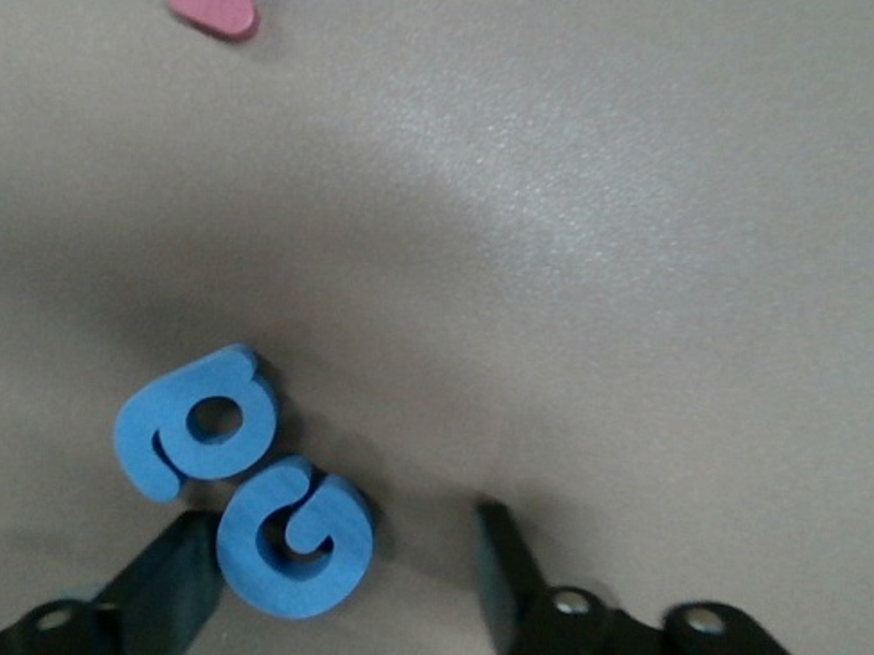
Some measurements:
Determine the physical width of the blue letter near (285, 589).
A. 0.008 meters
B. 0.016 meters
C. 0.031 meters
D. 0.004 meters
C
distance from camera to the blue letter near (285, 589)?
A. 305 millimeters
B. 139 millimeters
B
